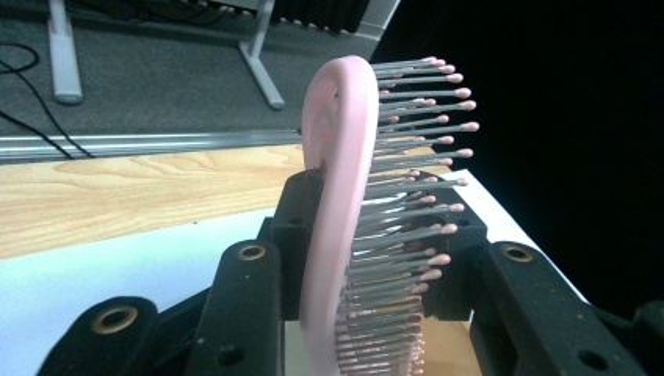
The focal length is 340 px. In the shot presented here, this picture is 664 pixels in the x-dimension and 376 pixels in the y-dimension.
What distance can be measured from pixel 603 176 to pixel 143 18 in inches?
73.28

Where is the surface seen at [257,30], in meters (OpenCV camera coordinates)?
(-0.334, -0.709, 1.521)

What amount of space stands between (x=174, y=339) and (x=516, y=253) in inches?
2.79

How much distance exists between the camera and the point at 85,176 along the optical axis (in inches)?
11.04

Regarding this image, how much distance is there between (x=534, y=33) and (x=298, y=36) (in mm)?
1478

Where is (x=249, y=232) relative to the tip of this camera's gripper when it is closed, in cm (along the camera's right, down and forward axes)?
(-7.8, 3.0, 17.2)

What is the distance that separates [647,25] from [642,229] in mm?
444

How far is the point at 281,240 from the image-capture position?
8.0 centimetres

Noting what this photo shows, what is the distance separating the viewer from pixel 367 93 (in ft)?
0.228

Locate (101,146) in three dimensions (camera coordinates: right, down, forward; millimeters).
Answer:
(-698, -127, 1020)

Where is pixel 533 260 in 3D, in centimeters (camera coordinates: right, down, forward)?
(4.2, 1.5, 7.0)

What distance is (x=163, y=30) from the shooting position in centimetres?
155.2

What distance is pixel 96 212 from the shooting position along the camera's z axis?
263 mm

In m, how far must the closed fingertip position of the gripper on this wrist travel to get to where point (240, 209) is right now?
0.228

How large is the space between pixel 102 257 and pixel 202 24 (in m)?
1.820

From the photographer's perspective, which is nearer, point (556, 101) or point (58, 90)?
point (556, 101)

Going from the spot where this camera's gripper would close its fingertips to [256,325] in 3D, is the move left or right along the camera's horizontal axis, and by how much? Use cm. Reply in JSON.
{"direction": "left", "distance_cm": 2.2}

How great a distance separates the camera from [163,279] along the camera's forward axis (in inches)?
9.13

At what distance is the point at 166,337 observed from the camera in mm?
61

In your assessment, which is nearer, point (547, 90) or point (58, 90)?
point (547, 90)

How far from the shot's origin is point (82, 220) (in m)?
0.255

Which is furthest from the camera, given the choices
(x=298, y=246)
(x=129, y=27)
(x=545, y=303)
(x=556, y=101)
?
(x=129, y=27)

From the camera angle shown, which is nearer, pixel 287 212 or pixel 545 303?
pixel 545 303

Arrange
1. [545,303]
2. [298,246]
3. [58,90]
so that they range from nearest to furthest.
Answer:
[545,303] < [298,246] < [58,90]

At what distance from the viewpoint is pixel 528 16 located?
3.061 feet

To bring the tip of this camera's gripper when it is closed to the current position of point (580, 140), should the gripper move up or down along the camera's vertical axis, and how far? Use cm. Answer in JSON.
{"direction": "up", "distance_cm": 12.7}

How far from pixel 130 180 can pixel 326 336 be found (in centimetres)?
28.5
